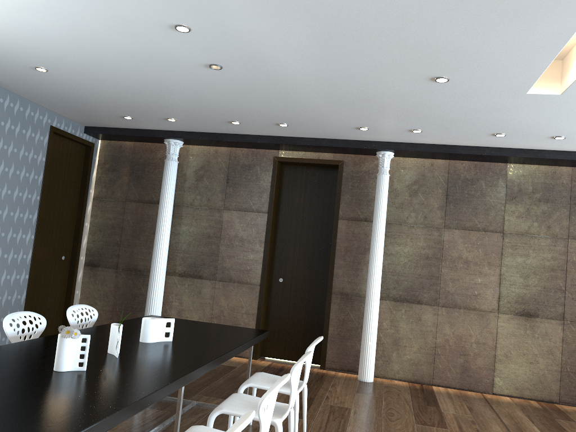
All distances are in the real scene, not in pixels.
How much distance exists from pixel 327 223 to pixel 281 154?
3.80ft

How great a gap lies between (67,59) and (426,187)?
4451 mm

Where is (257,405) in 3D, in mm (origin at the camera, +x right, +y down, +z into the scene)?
(-202, 1252, 3289)

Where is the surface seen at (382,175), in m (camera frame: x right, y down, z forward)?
(1.21, -0.51, 6.38)

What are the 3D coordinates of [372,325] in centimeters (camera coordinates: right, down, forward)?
(105, 137, 621)

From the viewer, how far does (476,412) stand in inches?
208

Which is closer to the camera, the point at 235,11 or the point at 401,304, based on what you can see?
the point at 235,11

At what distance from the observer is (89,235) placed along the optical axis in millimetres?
7437

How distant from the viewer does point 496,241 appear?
6.32 metres

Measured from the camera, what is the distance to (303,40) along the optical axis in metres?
3.60

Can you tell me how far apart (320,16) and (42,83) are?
3.50m

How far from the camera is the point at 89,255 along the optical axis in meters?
7.40

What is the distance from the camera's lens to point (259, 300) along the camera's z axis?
6.83 m

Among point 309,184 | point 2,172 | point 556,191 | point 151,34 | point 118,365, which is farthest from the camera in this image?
point 309,184

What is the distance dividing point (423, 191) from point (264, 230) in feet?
7.21

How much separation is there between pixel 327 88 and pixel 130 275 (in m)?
4.29

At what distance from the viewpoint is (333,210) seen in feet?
23.0

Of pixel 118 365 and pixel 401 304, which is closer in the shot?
pixel 118 365

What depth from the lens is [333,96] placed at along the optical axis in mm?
4764

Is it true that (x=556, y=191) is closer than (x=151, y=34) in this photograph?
No

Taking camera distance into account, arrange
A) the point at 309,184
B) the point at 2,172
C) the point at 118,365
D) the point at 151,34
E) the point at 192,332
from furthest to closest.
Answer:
the point at 309,184
the point at 2,172
the point at 192,332
the point at 151,34
the point at 118,365

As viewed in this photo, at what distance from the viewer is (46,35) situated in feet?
13.1

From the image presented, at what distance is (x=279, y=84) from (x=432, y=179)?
2.88 meters
